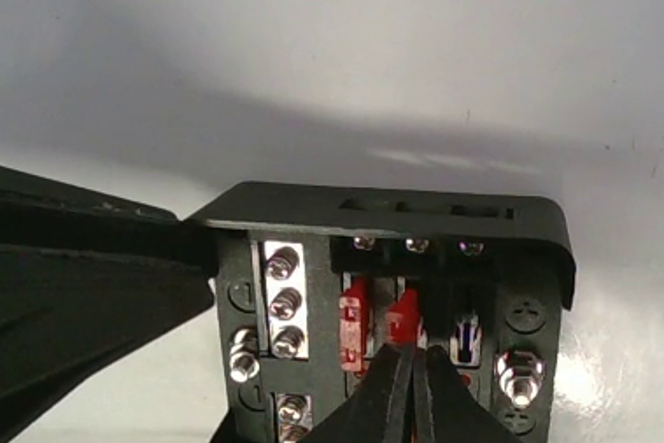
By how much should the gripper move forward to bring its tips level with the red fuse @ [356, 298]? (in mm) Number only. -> 11
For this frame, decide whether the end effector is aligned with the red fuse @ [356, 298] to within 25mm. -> yes
